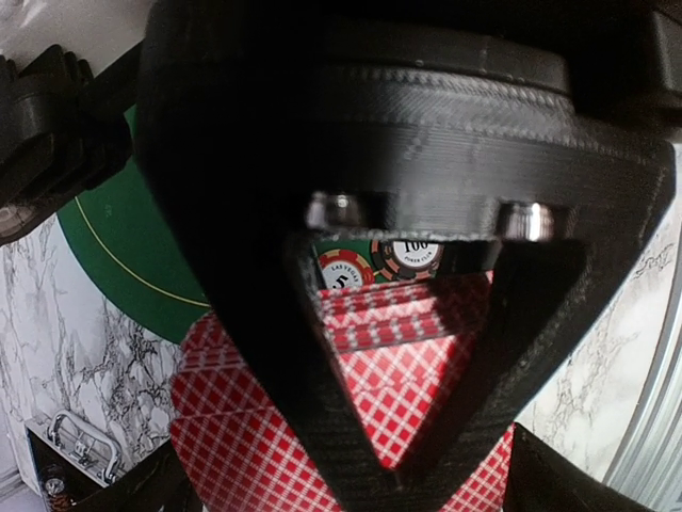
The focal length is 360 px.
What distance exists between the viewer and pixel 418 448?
5.6 cm

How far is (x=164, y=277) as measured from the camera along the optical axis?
245mm

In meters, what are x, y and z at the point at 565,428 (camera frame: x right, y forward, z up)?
(0.151, 0.200, -0.114)

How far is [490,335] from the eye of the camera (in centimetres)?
5.0

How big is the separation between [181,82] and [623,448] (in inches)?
12.50

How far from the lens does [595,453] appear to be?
0.642 ft

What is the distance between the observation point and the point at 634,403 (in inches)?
7.41

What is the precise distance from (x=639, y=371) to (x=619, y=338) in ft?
0.115

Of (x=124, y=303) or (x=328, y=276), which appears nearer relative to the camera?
(x=328, y=276)

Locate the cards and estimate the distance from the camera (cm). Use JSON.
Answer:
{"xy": [415, 363], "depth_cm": 5.3}

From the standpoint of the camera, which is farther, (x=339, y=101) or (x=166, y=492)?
(x=166, y=492)

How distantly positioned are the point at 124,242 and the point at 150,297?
51mm

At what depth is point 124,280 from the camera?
0.832ft

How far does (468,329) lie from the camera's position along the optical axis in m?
0.053

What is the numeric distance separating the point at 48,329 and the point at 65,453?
0.134 meters

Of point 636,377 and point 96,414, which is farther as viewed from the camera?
point 96,414

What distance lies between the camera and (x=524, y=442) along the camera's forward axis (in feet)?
0.252

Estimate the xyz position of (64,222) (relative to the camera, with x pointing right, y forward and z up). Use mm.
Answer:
(-268, 267, 39)
